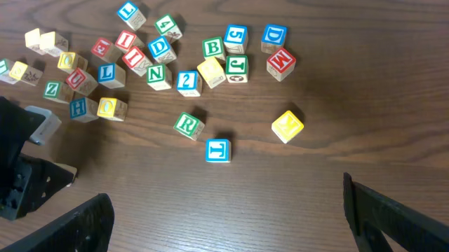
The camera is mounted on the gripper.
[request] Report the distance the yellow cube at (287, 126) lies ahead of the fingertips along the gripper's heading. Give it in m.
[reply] 0.199 metres
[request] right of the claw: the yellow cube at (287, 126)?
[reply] yep
